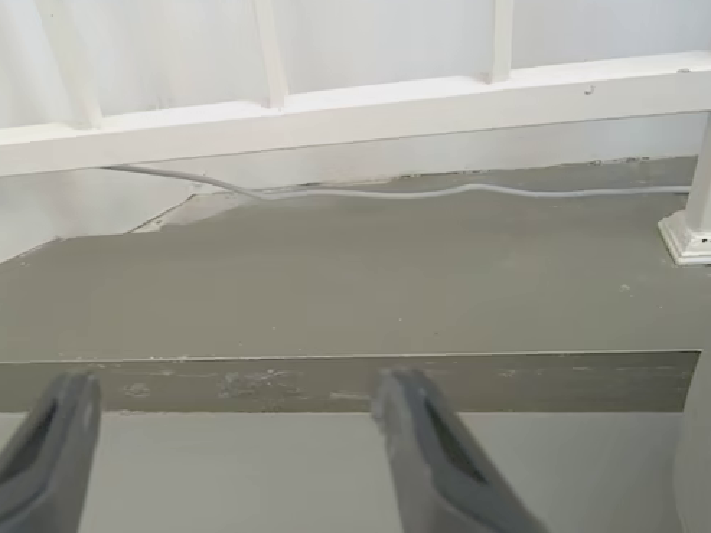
| depth at point (x=16, y=195) | 33 inches. |
| relative depth point (x=404, y=239) wrt point (x=196, y=522) | 9 inches. |
| point (x=547, y=87) depth from viewpoint | 26 inches. |
| camera range to point (x=475, y=118) | 26 inches. |
